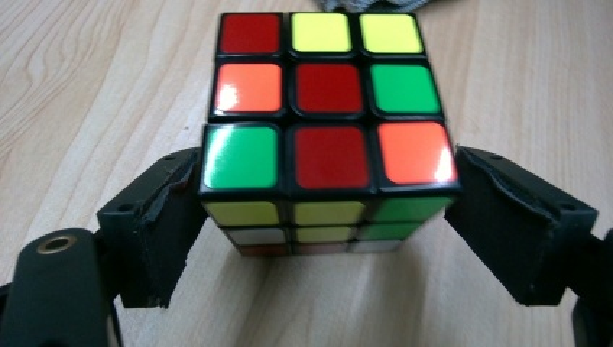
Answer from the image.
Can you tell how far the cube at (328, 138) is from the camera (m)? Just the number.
0.067
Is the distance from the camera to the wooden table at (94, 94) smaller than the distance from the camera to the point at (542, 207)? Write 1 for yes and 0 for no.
0
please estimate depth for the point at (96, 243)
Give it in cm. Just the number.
6.3
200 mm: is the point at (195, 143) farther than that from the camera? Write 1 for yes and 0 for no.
0
